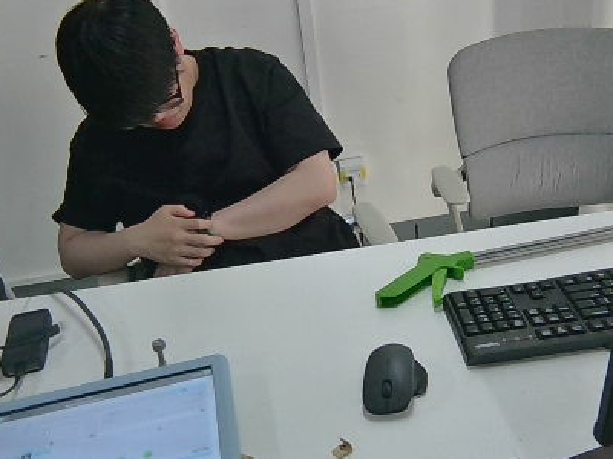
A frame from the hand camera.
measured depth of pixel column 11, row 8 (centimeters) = 208.0
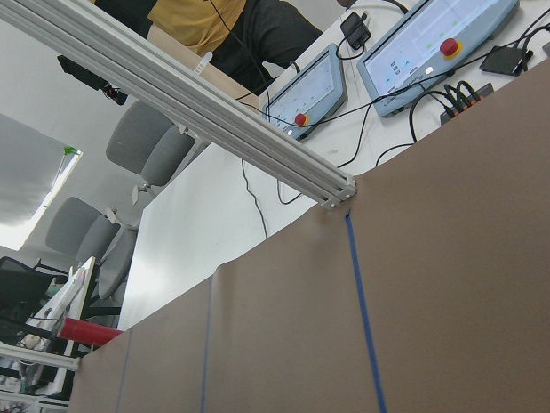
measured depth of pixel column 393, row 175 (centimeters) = 62.2
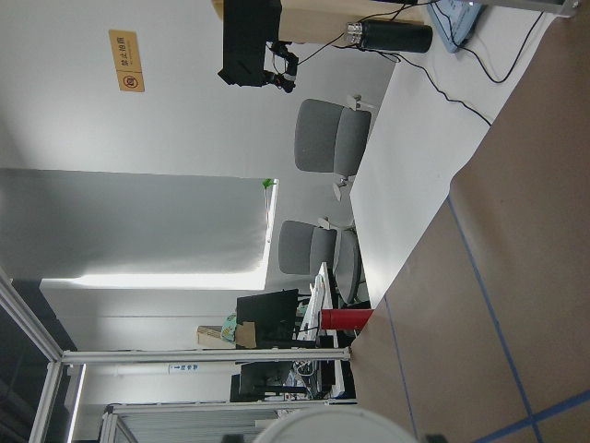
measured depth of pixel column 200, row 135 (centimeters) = 306.9
